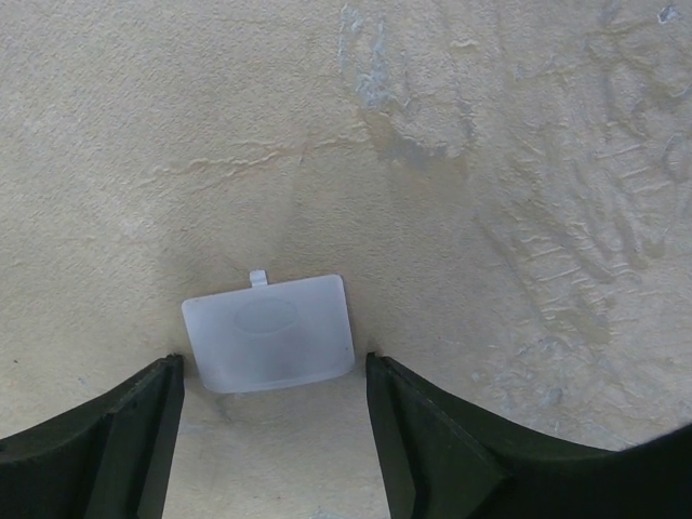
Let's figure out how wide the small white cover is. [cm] 4.9 centimetres
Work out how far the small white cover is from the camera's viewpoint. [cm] 14.5 centimetres
